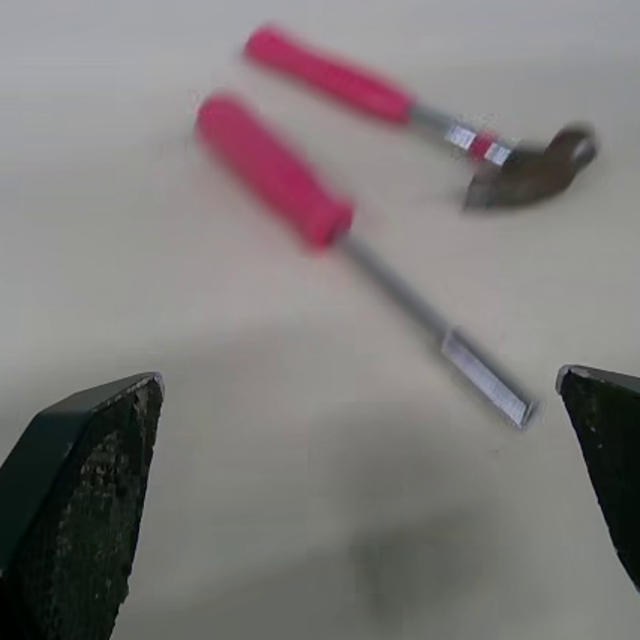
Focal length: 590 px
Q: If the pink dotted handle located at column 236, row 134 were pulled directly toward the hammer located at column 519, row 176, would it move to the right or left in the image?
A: right
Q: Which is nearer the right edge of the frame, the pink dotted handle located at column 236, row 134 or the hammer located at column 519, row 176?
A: the hammer
